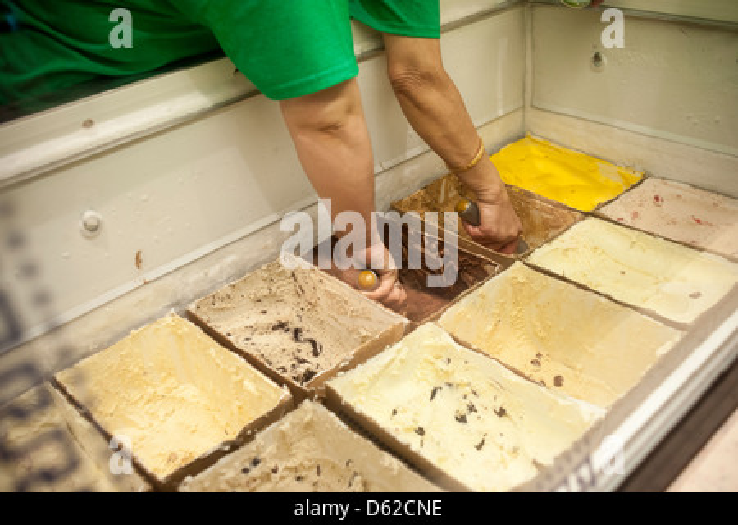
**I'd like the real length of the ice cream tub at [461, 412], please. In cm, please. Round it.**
29 centimeters

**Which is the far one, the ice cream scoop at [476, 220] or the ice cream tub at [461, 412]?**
the ice cream scoop

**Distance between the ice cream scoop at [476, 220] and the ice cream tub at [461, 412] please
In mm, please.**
345 millimeters

